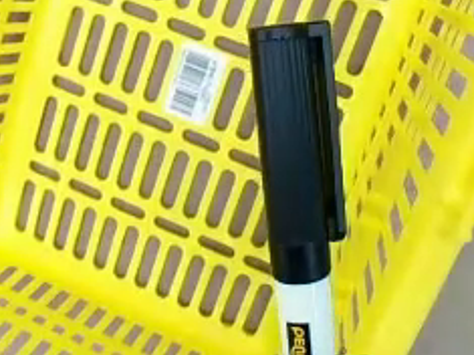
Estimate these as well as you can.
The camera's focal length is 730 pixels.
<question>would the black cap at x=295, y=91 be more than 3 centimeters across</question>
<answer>No</answer>
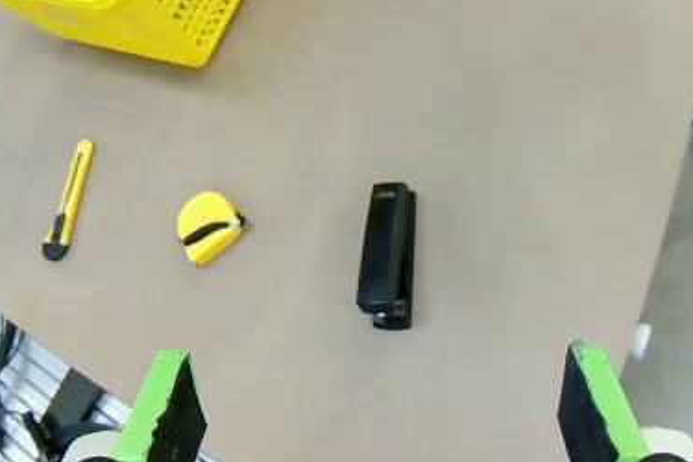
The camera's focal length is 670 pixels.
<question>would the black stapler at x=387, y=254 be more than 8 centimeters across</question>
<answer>No</answer>
